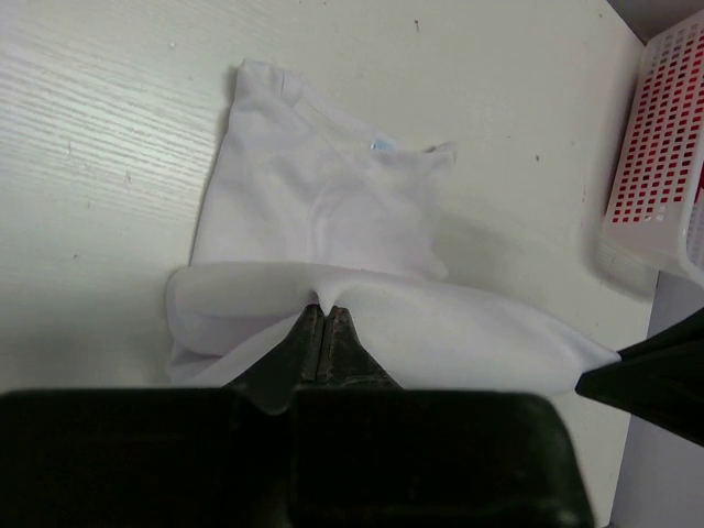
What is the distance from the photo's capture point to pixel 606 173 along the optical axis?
555 millimetres

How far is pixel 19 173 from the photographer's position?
219mm

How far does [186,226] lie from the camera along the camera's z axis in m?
0.27

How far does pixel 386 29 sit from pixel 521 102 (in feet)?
0.60

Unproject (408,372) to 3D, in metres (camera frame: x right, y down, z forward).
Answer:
(0.029, 0.046, 0.192)

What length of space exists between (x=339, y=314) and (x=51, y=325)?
0.19 metres

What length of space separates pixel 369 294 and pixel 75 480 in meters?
0.15

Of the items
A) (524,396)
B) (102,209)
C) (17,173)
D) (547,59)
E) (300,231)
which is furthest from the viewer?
(547,59)

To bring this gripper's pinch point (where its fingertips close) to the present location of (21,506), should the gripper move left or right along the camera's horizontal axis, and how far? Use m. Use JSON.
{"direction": "left", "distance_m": 0.017}

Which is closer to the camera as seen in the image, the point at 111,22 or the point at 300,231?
the point at 111,22

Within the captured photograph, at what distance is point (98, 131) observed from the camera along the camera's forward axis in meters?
0.24

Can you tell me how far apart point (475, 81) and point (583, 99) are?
19.3cm

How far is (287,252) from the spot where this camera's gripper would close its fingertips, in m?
0.17

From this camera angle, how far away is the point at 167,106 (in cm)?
25.4

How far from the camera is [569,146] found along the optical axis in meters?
0.50

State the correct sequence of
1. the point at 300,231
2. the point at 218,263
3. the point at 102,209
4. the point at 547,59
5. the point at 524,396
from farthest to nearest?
the point at 547,59 → the point at 300,231 → the point at 218,263 → the point at 102,209 → the point at 524,396

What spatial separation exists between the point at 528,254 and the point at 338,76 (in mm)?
292

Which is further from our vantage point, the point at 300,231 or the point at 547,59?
the point at 547,59

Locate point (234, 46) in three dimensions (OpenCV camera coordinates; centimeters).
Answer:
(-6.9, -14.1, 27.2)

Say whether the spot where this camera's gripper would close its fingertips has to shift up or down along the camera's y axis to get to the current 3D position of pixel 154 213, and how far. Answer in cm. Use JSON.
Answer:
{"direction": "up", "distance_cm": 4.9}

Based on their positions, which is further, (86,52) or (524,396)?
(86,52)

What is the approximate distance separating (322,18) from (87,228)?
0.693ft

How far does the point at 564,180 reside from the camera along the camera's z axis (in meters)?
0.50

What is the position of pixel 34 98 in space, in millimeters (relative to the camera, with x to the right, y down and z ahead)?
(-158, -87, 219)

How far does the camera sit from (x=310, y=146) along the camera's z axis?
1.015ft

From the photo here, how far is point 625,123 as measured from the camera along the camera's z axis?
1.863 feet

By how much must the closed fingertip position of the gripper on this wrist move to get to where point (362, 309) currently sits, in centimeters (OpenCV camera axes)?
(1.3, 0.0, 2.7)
